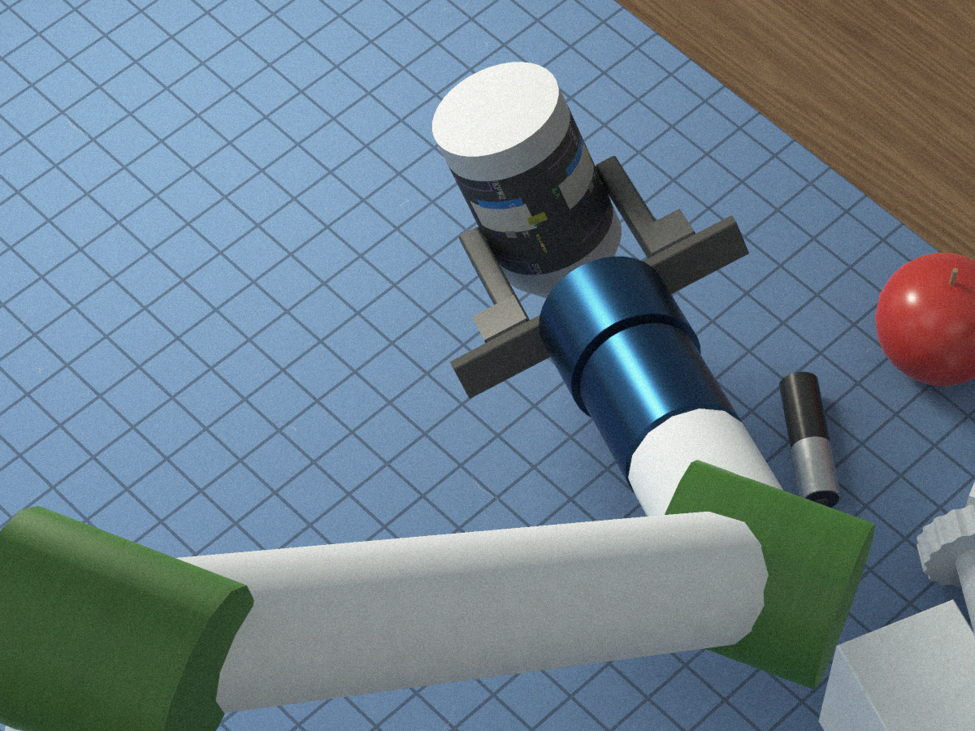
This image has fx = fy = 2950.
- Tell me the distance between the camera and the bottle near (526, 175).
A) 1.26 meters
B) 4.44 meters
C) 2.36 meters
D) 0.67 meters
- A)
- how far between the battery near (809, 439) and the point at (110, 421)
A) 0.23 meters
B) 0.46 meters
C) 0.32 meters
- C)
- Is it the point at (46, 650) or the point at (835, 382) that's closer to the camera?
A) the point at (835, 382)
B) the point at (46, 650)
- B)
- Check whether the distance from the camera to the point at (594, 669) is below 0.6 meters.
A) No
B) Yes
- A)
